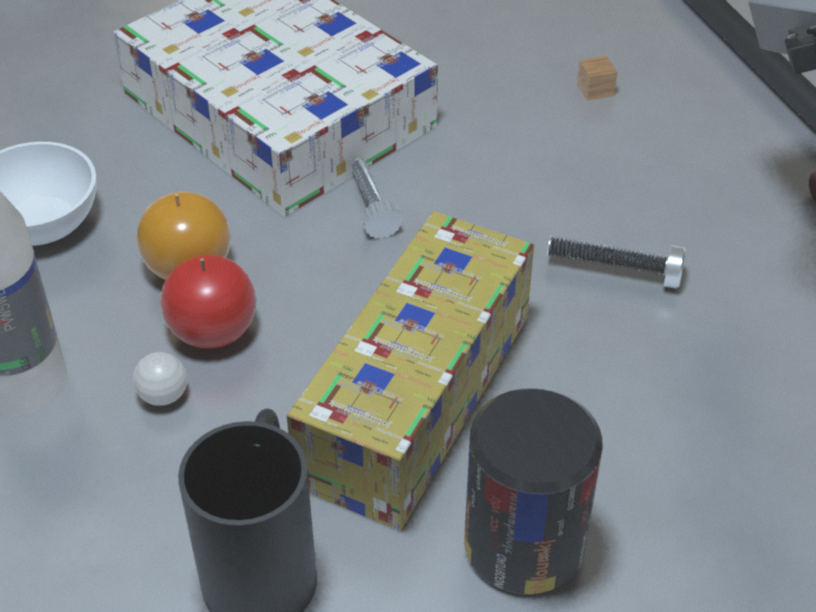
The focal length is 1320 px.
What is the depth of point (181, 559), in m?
0.805
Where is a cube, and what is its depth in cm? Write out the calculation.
Pixel: (597, 78)
Edge pixels: (593, 57), (600, 98)
Size in pixels = sqrt((600 - 593)^2 + (98 - 57)^2) = 42 px
Actual size: about 3.5 cm
Depth = focal length * actual size / size in pixels = 1320 * 3.5 / 42 = 110.0 cm
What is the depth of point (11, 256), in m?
0.795
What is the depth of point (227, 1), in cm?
111.1
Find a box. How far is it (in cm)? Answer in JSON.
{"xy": [412, 368], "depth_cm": 81.4}
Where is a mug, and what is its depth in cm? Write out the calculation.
Pixel: (248, 489)
Edge pixels: (186, 519), (310, 507)
Size in pixels = sqrt((310 - 186)^2 + (519 - 507)^2) = 125 px
Actual size: about 6.7 cm
Depth = focal length * actual size / size in pixels = 1320 * 6.7 / 125 = 70.8 cm
